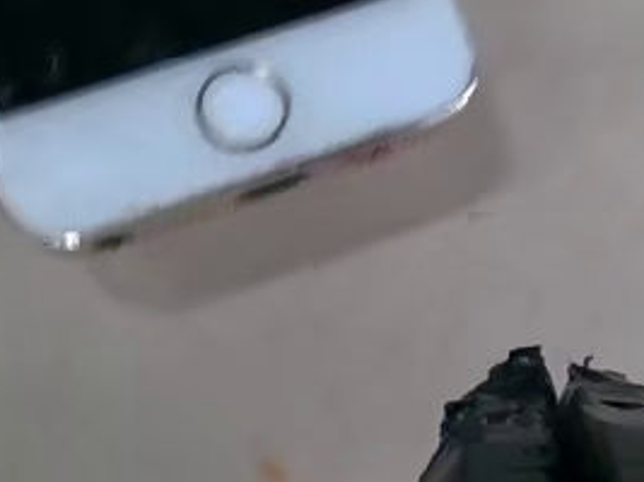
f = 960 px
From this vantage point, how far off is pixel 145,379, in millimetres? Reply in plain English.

The distance from the camera to pixel 145,379 is 121 mm.

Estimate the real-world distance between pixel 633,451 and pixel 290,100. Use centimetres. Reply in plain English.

The segment joining pixel 633,451 and pixel 290,100 has a length of 6.4 cm.

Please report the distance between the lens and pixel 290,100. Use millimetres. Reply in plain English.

Relative to the camera, pixel 290,100 sits at a depth of 118 mm.

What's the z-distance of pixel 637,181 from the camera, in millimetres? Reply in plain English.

The camera is separated from pixel 637,181 by 127 mm.

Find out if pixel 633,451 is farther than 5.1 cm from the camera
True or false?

true

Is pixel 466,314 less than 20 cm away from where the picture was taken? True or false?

true

